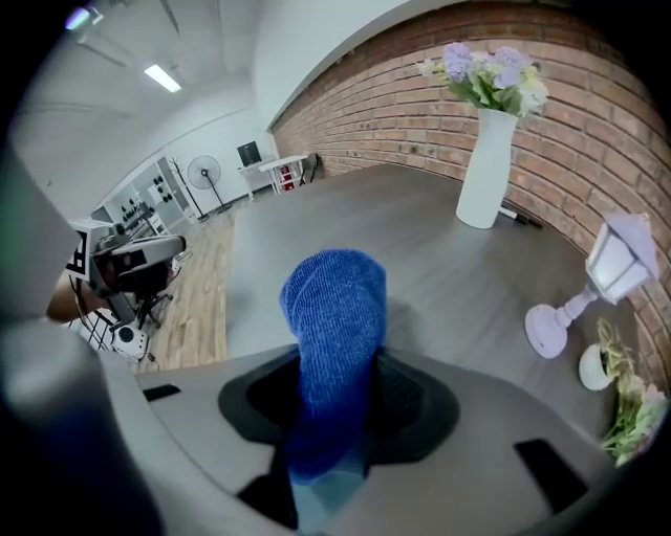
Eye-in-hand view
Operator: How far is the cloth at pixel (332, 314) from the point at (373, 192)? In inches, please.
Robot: 18.4 in or so.
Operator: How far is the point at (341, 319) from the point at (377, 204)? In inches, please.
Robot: 14.7 in or so.
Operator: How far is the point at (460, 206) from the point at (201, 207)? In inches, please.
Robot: 202.0 in or so.
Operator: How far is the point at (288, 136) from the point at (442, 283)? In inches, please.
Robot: 115.5 in or so.
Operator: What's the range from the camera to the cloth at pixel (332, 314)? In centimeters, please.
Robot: That's 8.5 cm.
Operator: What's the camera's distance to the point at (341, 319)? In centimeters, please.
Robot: Depth: 8.4 cm.
